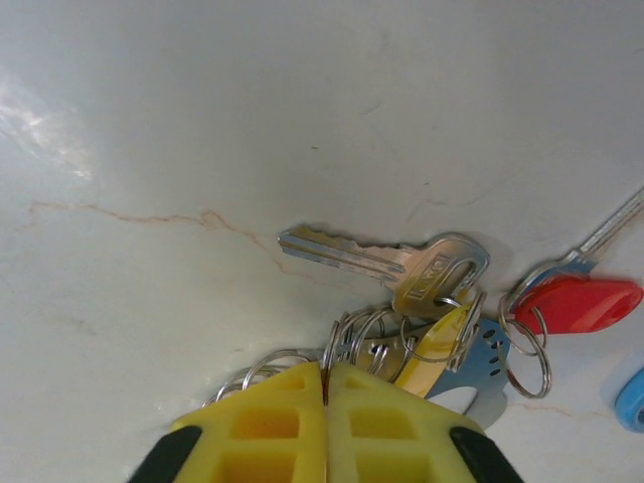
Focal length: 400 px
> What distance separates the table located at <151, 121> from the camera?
Estimated at 61 millimeters.
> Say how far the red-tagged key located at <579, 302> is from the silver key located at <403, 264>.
Straight line: 64 millimeters.
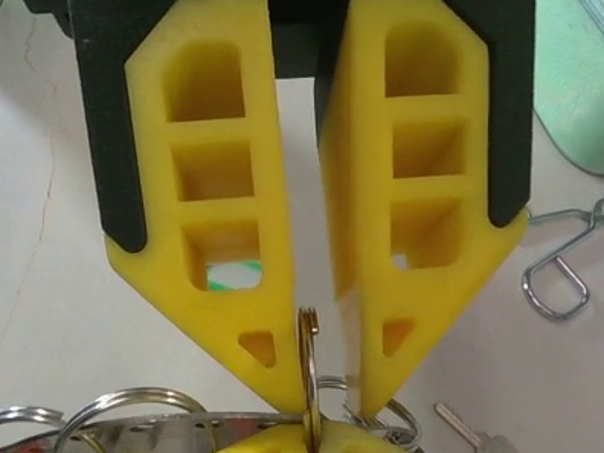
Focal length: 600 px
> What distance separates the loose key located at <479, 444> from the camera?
Estimated at 291 millimeters.
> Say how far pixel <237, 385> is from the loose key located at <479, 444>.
Straight line: 125 millimeters.
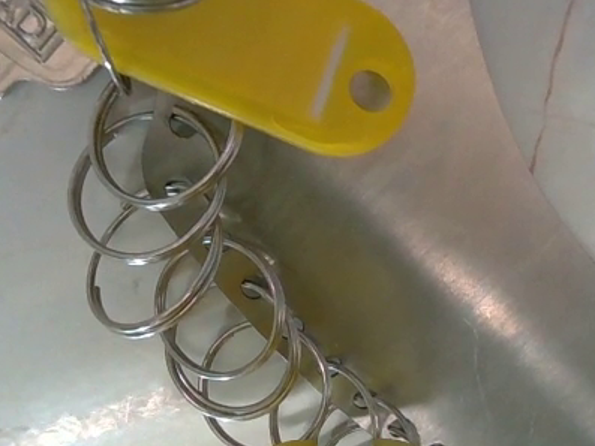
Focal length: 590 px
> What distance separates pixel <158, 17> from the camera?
Estimated at 74 millimeters.
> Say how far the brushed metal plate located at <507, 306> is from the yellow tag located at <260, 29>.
Straight line: 64 millimeters.
